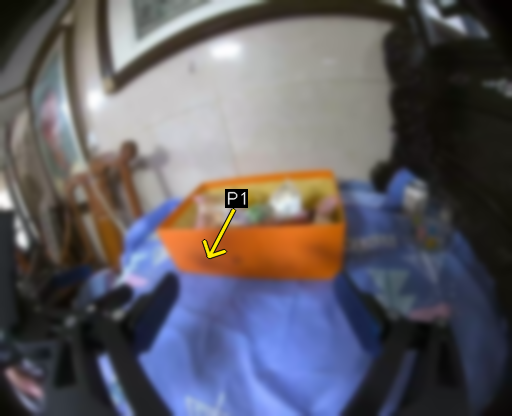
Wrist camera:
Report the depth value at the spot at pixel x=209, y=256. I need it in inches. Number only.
13.5

